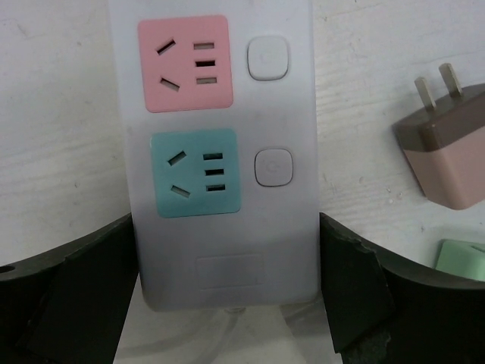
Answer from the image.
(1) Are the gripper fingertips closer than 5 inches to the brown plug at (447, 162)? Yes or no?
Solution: Yes
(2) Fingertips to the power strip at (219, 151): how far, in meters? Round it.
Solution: 0.04 meters, roughly.
